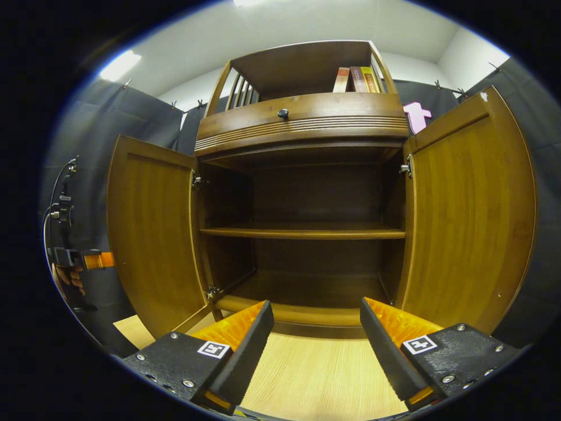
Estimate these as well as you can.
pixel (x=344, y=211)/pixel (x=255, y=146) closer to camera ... pixel (x=255, y=146)
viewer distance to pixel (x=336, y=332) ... 18 inches
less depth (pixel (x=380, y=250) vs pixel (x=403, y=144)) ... pixel (x=403, y=144)
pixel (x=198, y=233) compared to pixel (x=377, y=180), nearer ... pixel (x=198, y=233)
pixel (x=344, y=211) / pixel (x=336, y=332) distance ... 21 inches
